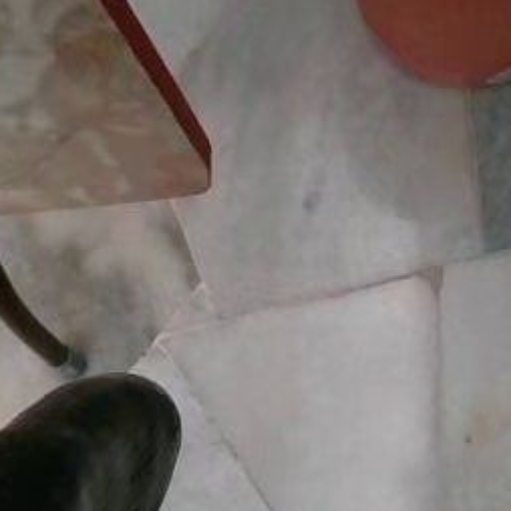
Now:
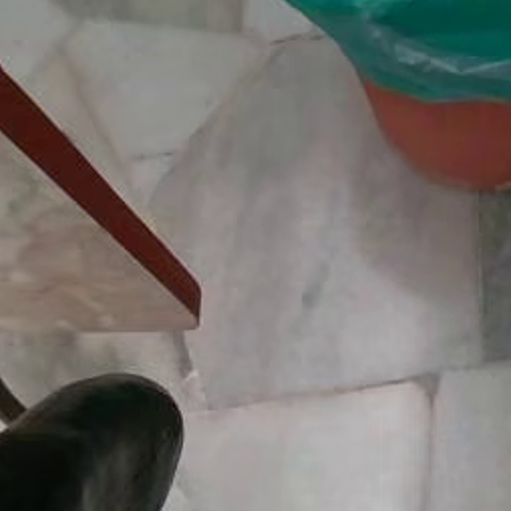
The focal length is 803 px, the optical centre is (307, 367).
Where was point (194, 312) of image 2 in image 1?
[206, 163]
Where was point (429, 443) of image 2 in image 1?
[437, 334]
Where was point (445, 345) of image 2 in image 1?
[446, 238]
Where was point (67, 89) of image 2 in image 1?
hidden
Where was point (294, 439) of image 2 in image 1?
[304, 341]
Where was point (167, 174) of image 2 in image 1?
hidden
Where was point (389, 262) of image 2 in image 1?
[386, 163]
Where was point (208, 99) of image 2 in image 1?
[197, 20]
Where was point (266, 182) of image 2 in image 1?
[260, 95]
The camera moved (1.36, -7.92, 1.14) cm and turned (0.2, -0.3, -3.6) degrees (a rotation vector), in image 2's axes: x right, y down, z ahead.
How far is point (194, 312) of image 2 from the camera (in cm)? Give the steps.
Same point in image 1: (206, 163)
Lens distortion: small
Corrected for the turn = (206, 163) rotated by (-0.2, 0.3, 3.6) degrees = (223, 160)
Disparity in y = 160 - 312 = -152 px
Pixels from centre = 160 - 367 = -207 px
Depth = (focal length * move down - pixels from centre * move ahead) / disparity = (803 * (-7.92) - (-207) * 1.14) / (-152) = (-6359.76 - (-235.98)) / (-152) = -6123.78 / (-152) = 40.3 cm
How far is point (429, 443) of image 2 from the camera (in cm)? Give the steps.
Same point in image 1: (437, 334)
Lens distortion: small
Corrected for the turn = (437, 334) rotated by (-0.2, 0.3, 3.6) degrees = (443, 345)
Disparity in y = 345 - 443 = -98 px
Pixels from centre = 345 - 367 = -22 px
Depth = (focal length * move down - pixels from centre * move ahead) / disparity = (803 * (-7.92) - (-22) * 1.14) / (-98) = (-6359.76 - (-25.08)) / (-98) = -6334.68 / (-98) = 64.6 cm
